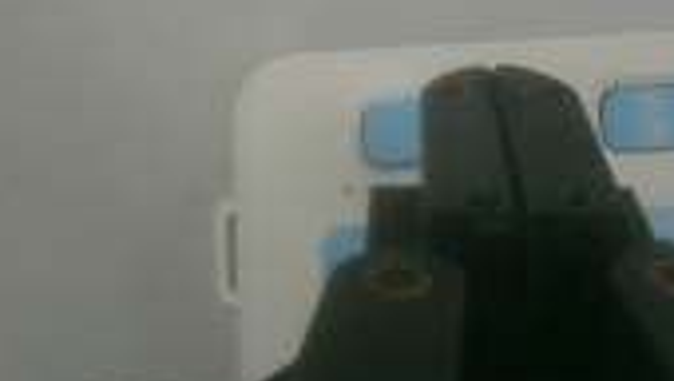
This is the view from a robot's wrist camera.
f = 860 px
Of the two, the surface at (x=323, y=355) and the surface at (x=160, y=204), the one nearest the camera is the surface at (x=323, y=355).
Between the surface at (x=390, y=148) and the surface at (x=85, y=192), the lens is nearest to the surface at (x=390, y=148).
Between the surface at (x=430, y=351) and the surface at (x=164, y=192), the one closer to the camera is the surface at (x=430, y=351).
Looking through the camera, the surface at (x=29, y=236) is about 7.5 inches away.
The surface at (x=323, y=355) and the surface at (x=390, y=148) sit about 3.5 inches from each other.
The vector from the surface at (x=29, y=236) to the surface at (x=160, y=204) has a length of 1.1 inches.
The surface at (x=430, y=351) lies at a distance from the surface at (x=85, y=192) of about 5.4 inches.
